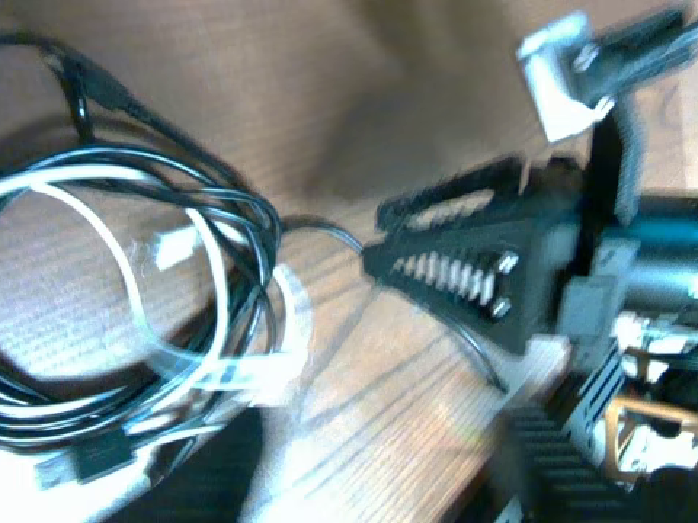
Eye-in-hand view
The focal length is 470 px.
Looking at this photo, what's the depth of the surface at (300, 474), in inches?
Approximately 10.3 inches.
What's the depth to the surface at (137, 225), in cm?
Approximately 20.4 centimeters.
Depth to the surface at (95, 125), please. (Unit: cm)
Approximately 19.2 centimeters.
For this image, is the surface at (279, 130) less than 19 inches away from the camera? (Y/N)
Y.
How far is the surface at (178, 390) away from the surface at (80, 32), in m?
Approximately 0.151 meters.
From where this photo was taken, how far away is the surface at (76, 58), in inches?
Approximately 7.4 inches.
